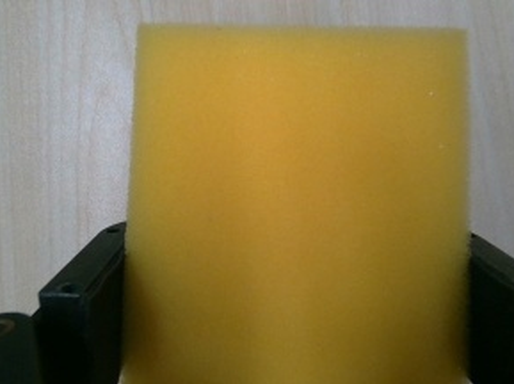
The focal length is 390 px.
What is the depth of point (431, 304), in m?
0.072
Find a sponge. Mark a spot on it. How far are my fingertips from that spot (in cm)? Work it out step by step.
Where the fingertips would meet: pixel (275, 235), depth ≈ 11.2 cm
Sponge: pixel (299, 221), depth ≈ 7.1 cm
Forward = object depth − fingertip depth = 7.1 − 11.2 = -4.1 cm
Right of the fingertips ≈ 0.1 cm
Down from the fingertips ≈ -0.5 cm
Distance = √(forward² + right² + down²) = √((-4.1)² + 0.1² + (-0.5)²) = 4.1 cm
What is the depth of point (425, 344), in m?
0.072
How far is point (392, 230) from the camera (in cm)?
7.1
